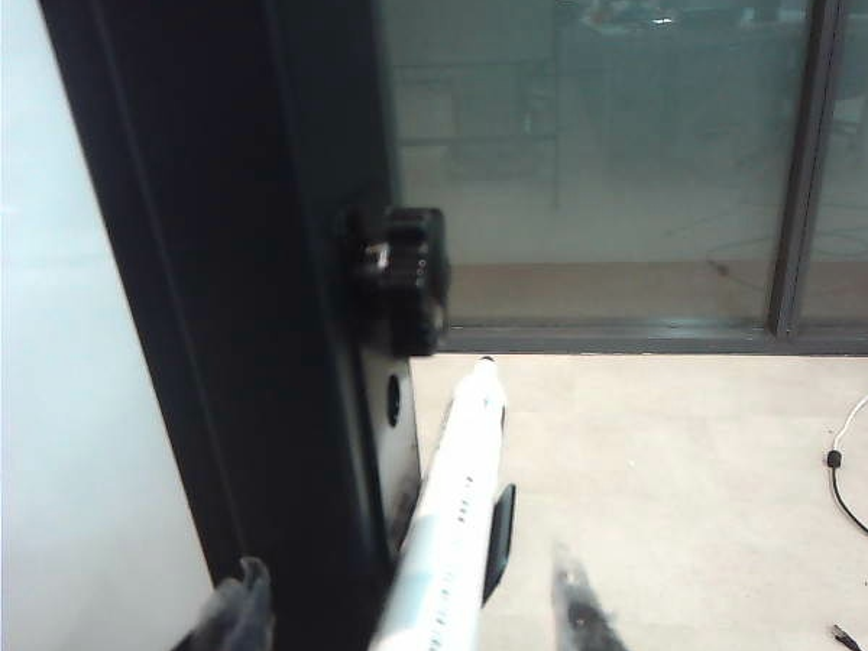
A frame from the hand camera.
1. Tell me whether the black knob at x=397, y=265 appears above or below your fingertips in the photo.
above
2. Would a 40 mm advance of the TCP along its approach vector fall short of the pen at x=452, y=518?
no
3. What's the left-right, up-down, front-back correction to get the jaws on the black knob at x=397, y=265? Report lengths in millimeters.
1 to the left, then 43 up, then 18 forward
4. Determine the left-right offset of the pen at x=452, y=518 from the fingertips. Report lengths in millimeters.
5 to the right
